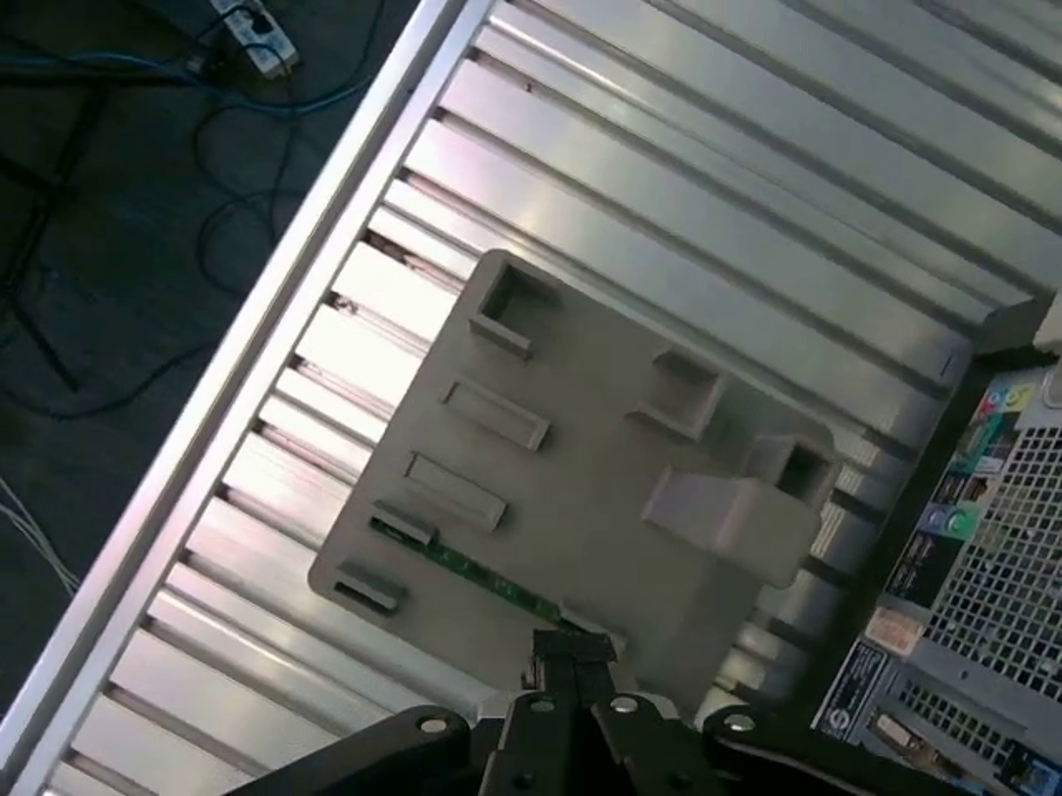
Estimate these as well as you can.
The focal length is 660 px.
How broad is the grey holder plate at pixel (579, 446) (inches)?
8.6
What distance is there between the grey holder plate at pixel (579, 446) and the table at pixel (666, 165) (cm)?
16.5
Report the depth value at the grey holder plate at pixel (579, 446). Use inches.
13.7
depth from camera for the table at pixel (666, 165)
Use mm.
366
